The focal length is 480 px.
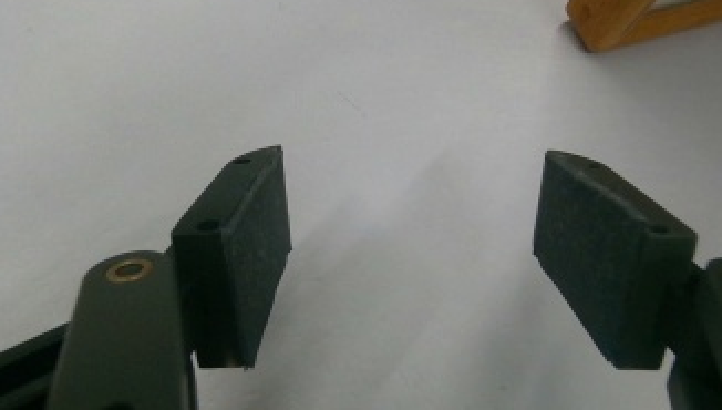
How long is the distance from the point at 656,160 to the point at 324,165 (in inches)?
4.13

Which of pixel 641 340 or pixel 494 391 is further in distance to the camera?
pixel 494 391

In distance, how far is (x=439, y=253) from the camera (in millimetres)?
129

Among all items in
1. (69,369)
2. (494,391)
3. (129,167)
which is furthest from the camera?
(129,167)

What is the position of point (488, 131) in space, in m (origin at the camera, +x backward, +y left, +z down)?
(-0.148, -0.040, -0.023)

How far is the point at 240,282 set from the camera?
0.260 feet

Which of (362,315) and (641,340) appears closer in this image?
(641,340)

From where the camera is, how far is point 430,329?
0.394 feet

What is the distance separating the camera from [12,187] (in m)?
0.129

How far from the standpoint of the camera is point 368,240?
0.424ft

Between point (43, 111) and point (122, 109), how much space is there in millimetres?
22

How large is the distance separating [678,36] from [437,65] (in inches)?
3.83

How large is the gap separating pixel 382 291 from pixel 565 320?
4.9 cm

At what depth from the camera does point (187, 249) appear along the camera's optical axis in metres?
0.076

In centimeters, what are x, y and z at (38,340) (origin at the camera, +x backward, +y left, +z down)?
(-7.0, 4.6, 1.9)

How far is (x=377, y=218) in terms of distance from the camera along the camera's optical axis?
5.21 inches

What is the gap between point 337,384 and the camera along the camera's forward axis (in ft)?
0.370

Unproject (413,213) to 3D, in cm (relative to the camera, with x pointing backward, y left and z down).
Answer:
(-13.4, -1.5, 0.2)

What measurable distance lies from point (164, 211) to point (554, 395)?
0.358 ft

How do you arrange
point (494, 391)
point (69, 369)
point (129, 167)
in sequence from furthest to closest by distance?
point (129, 167) → point (494, 391) → point (69, 369)

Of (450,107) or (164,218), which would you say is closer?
(164,218)

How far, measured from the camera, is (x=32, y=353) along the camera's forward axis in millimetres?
69

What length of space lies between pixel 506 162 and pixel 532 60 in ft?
0.147
